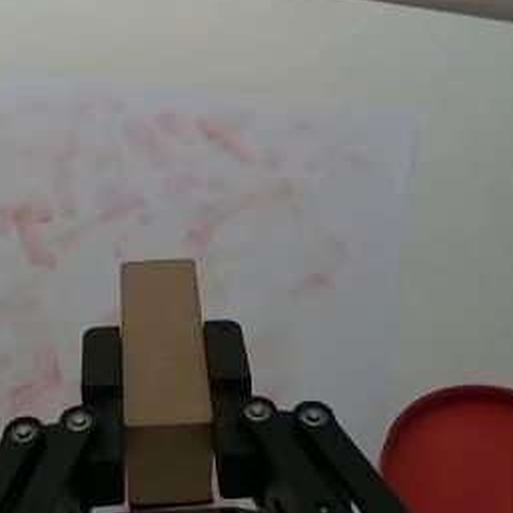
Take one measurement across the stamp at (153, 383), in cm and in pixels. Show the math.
Actual span ≈ 1.7 cm
Endpoints: (121, 385), (209, 382)
Apparent span = √((209 - 121)² + (385 - 382)²) = 88 px
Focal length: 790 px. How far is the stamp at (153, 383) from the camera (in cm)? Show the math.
Distance = focal length · actual span / apparent span = 790 · 1.7 / 88 = 15.3 cm
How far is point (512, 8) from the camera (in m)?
0.458
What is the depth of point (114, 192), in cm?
32.7
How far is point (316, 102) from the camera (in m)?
0.377
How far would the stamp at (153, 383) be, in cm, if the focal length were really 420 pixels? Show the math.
Distance = focal length · actual span / apparent span = 420 · 1.7 / 88 = 8.1 cm
